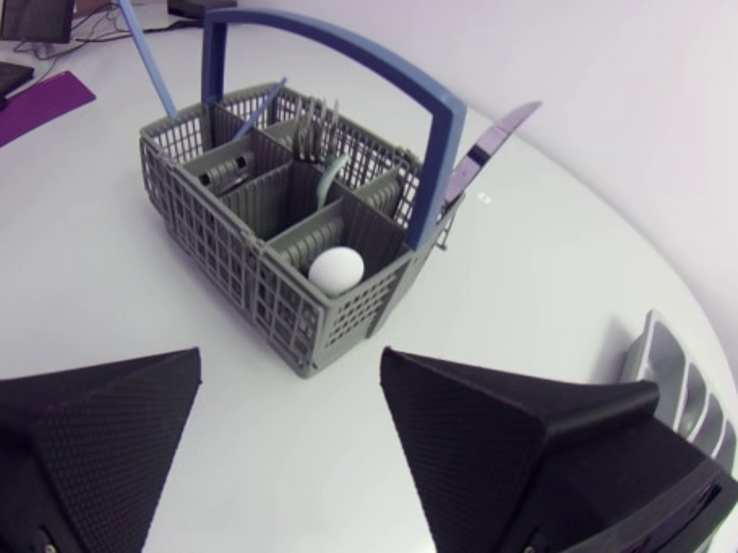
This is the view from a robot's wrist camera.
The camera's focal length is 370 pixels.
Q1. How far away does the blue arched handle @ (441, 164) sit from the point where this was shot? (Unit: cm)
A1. 17.1 cm from the camera.

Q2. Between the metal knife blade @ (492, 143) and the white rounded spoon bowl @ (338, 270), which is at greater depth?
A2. The metal knife blade, I'd say.

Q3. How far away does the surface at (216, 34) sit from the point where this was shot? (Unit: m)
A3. Approximately 0.220 m.

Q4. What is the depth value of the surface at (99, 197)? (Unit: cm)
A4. I'd estimate 33.1 cm.

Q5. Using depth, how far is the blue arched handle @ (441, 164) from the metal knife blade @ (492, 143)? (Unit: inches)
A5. It comes to 3.9 in.

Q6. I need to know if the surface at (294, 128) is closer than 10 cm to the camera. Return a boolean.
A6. False

